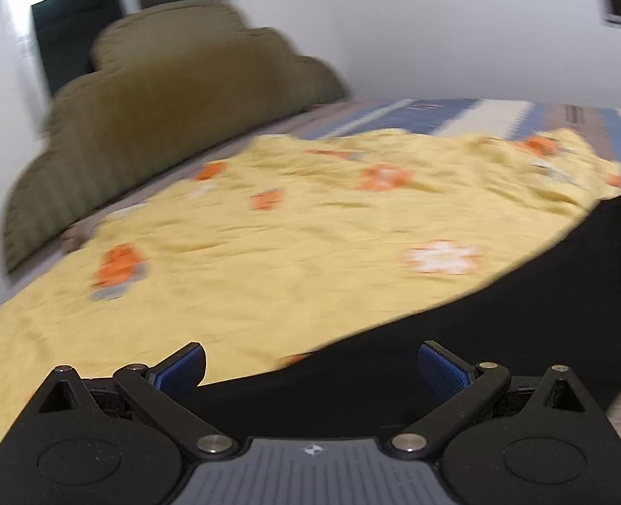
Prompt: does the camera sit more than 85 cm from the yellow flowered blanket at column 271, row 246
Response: no

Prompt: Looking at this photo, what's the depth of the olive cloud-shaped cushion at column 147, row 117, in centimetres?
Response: 121.3 cm

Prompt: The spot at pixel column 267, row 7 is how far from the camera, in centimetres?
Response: 154.9 cm

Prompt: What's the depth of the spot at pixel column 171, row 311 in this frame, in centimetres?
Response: 32.3 cm

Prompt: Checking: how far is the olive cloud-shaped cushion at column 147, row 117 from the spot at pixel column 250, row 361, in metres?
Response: 1.347 m

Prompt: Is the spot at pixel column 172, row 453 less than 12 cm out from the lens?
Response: yes

